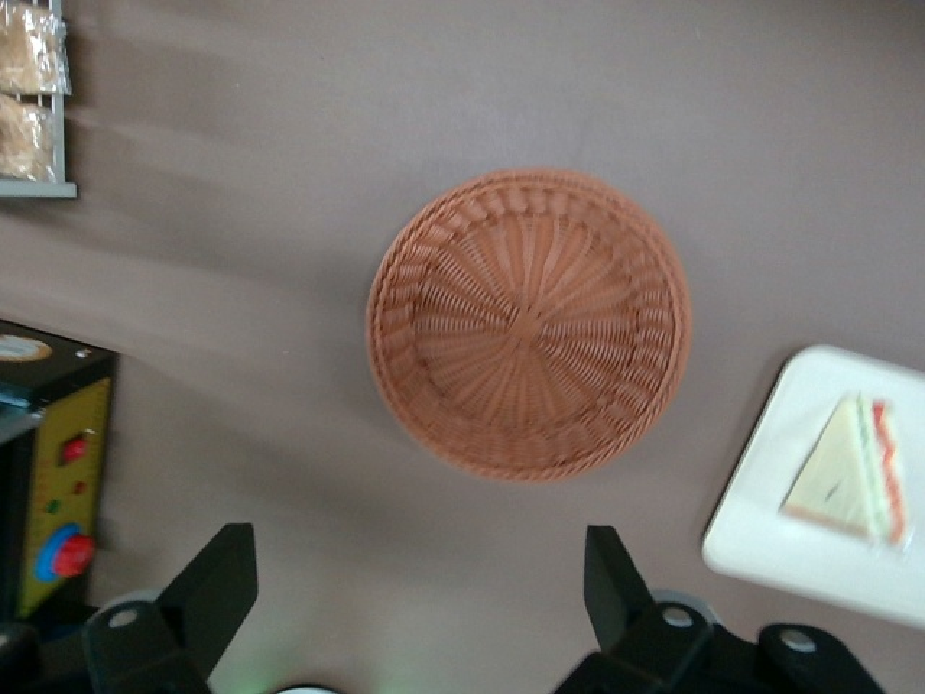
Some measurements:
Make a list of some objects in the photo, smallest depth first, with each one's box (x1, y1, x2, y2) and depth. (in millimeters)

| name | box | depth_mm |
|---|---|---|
| gray metal rack | [0, 0, 77, 198] | 492 |
| black and yellow machine | [0, 321, 117, 620] | 496 |
| round wicker basket | [367, 169, 691, 481] | 548 |
| white rectangular tray | [702, 346, 925, 629] | 619 |

